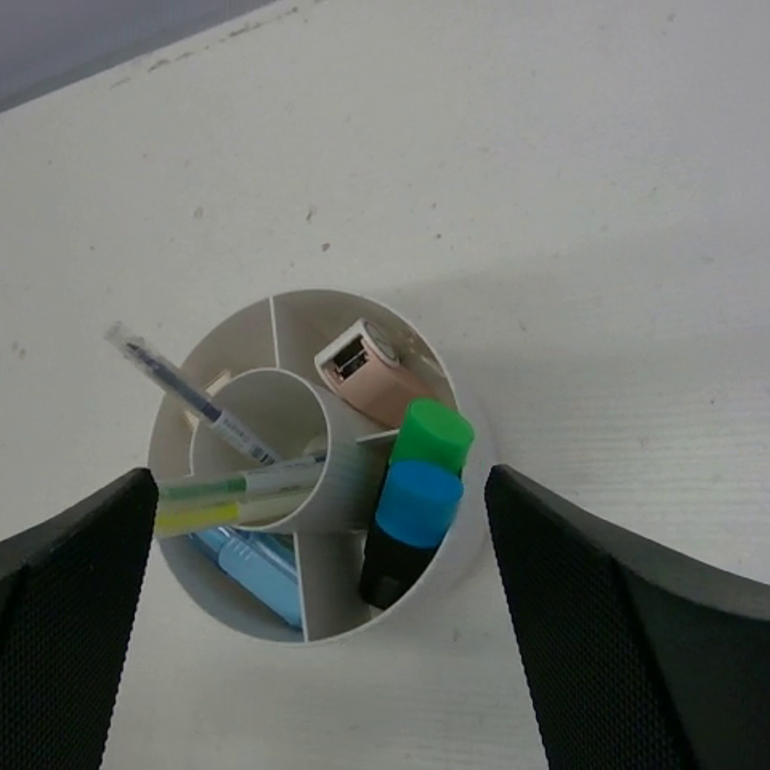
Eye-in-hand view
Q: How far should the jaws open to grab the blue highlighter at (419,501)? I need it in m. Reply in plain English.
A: In reality, the blue highlighter at (419,501) is 0.025 metres wide.
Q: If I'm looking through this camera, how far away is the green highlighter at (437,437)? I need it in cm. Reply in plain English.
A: The green highlighter at (437,437) appears at a camera distance of 22.4 centimetres.
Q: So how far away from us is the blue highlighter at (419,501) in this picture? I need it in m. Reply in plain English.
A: The depth of the blue highlighter at (419,501) is 0.221 metres.
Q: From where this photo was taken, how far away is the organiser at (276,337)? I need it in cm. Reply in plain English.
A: Measured from the camera, the organiser at (276,337) is 27.4 centimetres away.
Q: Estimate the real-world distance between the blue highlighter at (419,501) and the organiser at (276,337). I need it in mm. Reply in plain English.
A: distance from the blue highlighter at (419,501) to the organiser at (276,337) is roughly 98 millimetres
